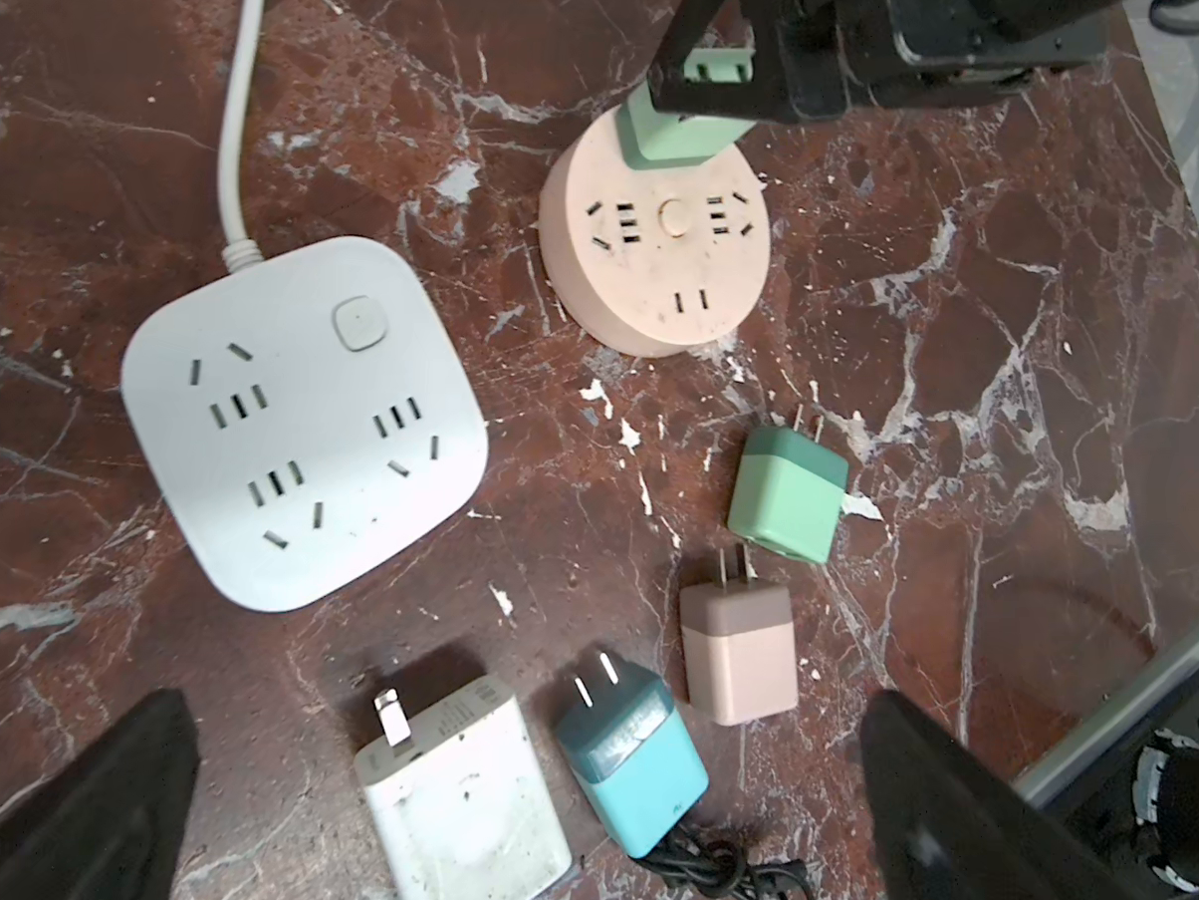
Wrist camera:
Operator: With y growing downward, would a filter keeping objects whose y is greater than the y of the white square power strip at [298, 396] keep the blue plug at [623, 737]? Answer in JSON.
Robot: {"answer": "yes"}
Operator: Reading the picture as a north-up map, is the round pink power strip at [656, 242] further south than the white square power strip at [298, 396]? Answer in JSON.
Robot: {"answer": "no"}
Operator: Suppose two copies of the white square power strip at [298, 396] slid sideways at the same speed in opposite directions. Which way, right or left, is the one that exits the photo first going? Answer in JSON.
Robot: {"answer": "left"}
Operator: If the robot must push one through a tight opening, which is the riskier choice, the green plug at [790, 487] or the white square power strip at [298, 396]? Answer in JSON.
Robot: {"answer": "the white square power strip"}
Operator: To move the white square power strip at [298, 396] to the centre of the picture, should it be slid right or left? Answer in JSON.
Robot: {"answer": "right"}
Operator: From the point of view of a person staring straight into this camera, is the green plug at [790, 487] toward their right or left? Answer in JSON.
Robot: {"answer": "left"}
